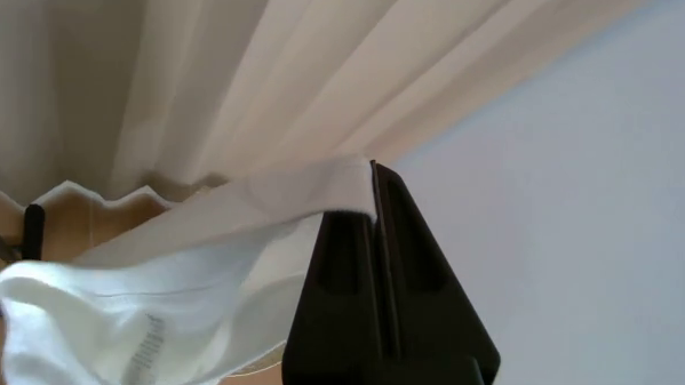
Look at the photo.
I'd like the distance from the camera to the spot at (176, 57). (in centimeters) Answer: 62.4 cm from the camera.
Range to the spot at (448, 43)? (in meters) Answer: Estimated at 0.691 m.
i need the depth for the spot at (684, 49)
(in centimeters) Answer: Somewhere near 61.7 cm.
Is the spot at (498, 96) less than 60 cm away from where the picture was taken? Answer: no
